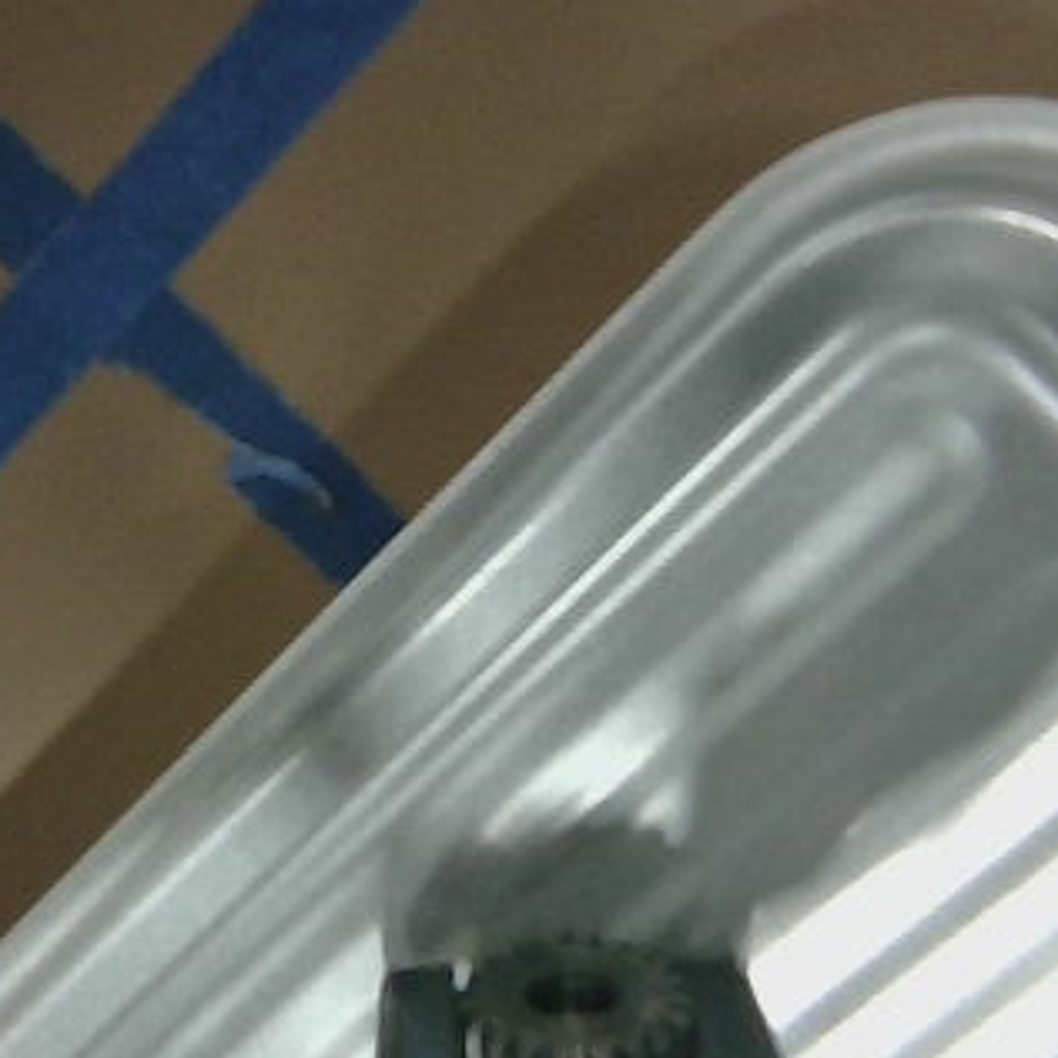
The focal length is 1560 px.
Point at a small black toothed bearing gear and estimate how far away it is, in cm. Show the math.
Location: (574, 1019)
Edges: (467, 1052), (688, 1052)
Size in the image = 688 - 467 = 221 px
True size ≈ 2.0 cm
Distance from the camera = focal length · true size / size in the image = 1560 · 2.0 / 221 = 14.1 cm
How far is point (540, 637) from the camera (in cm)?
14.3
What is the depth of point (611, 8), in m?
0.128
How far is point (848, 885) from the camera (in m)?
0.148
